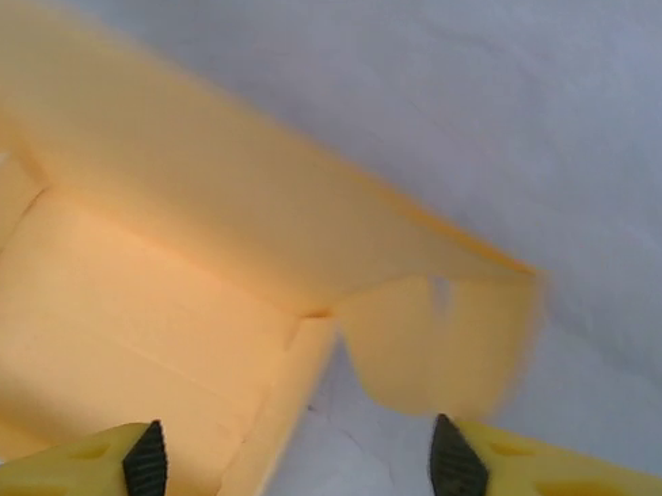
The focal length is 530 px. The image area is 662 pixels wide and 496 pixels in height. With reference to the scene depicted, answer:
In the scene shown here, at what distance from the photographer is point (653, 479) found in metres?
0.071

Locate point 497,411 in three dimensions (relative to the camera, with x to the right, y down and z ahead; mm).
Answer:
(82, 81, 269)

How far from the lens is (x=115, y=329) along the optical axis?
0.235 m

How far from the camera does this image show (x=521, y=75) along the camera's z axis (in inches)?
12.40

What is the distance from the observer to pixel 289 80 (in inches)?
11.04

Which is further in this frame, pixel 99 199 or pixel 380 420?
pixel 380 420

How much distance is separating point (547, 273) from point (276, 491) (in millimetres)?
178

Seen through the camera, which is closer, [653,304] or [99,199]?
[99,199]

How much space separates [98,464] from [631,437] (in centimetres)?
29.1

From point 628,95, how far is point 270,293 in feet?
0.812

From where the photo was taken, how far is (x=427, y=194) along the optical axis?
285mm

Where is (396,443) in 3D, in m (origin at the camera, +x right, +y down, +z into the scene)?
(0.031, 0.093, 0.255)

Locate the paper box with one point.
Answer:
[136,316]

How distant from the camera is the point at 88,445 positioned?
0.077m

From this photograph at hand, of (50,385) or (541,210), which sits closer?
(50,385)

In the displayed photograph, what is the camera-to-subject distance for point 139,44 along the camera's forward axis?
265mm

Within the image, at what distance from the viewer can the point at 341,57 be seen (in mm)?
290

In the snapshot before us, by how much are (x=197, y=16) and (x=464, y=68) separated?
0.150m
